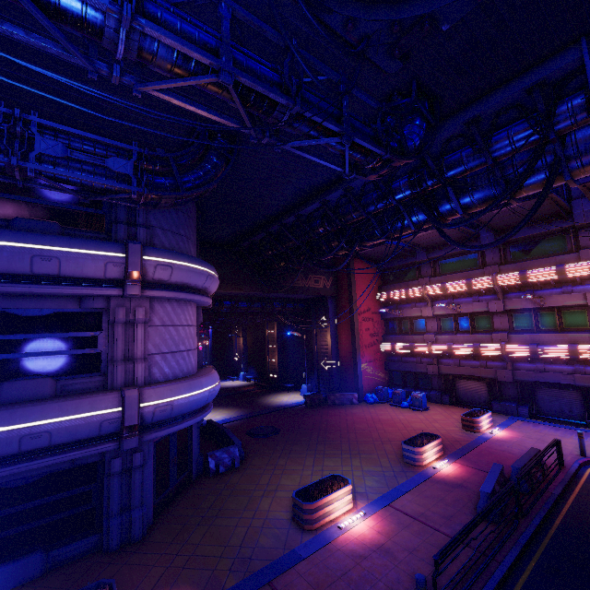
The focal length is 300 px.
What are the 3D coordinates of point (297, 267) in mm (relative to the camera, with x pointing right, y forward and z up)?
(156, 19969, 1841)

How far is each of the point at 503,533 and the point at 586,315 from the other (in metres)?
15.2

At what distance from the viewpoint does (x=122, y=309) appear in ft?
31.9

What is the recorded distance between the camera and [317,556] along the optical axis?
8273 millimetres

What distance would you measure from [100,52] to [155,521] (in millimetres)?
13719

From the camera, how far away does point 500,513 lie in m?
9.38

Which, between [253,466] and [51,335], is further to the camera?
[253,466]

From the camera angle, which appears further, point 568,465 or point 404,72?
point 568,465

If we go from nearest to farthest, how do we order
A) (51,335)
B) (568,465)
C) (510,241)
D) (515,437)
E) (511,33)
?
(511,33)
(51,335)
(568,465)
(515,437)
(510,241)

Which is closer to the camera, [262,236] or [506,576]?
[506,576]

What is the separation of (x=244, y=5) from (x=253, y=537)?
1362 centimetres

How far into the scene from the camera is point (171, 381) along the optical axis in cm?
1062

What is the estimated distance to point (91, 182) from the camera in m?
7.30

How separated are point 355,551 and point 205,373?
7.76m

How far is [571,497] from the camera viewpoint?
10.8m

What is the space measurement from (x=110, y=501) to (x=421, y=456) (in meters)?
12.1

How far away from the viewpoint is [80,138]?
23.4 ft

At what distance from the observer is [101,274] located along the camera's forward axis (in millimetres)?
9094

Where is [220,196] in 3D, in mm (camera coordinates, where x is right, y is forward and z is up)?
(-3486, 13859, 4613)

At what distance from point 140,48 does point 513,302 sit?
23309 millimetres

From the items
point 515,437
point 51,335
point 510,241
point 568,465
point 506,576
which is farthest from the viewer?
point 510,241

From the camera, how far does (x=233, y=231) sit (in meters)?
18.8

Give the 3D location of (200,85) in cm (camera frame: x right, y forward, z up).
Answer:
(-145, 452, 321)
